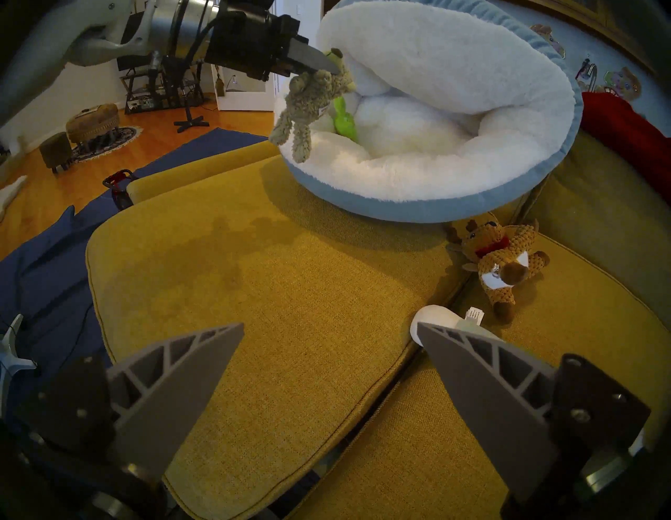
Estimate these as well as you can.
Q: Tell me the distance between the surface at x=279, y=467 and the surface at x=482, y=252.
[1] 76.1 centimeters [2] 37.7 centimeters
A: [2] 37.7 centimeters
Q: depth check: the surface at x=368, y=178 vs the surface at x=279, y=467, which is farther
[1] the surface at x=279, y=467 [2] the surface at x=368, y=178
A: [2] the surface at x=368, y=178
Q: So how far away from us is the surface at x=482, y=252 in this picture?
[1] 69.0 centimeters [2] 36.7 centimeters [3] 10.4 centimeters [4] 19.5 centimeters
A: [2] 36.7 centimeters
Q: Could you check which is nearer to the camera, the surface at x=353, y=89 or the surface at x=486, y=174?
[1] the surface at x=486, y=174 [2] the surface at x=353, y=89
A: [1] the surface at x=486, y=174
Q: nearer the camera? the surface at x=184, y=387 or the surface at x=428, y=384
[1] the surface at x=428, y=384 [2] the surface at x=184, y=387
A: [2] the surface at x=184, y=387
